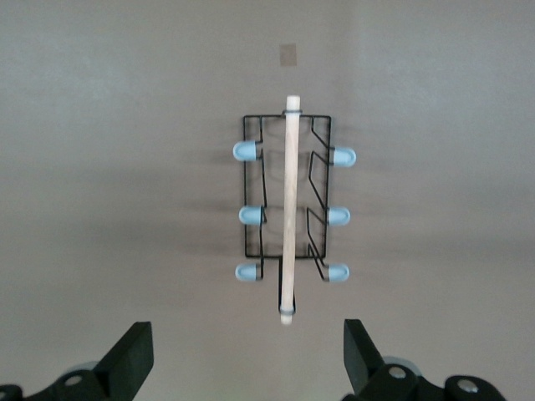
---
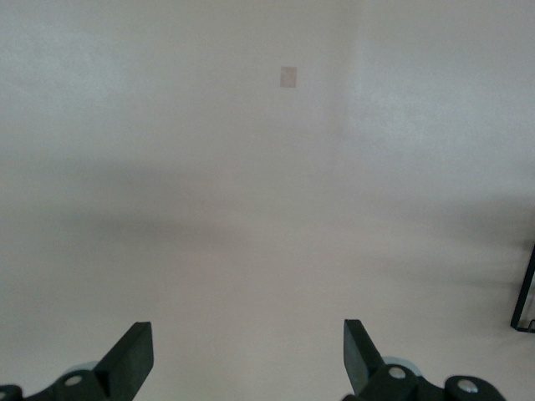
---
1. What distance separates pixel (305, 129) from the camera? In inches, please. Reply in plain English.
Maybe 19.6 inches.
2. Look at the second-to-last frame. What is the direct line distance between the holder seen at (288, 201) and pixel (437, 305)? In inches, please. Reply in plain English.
The distance is about 14.7 inches.
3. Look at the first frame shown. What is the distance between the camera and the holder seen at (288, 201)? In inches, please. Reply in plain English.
Approximately 14.3 inches.
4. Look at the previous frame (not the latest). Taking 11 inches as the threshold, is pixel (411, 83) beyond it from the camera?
yes
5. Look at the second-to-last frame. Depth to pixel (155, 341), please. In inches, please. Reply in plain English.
Roughly 23.0 inches.
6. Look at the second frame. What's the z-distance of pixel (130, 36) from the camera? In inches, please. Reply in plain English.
The camera is 18.2 inches from pixel (130, 36).
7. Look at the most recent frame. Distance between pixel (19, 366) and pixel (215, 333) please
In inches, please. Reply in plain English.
Looks like 13.8 inches.
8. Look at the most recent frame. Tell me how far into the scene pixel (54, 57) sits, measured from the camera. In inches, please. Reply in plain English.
18.3 inches from the camera.
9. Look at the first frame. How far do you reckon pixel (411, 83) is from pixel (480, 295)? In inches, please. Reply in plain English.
~14.7 inches
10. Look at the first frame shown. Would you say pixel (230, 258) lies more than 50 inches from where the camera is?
no
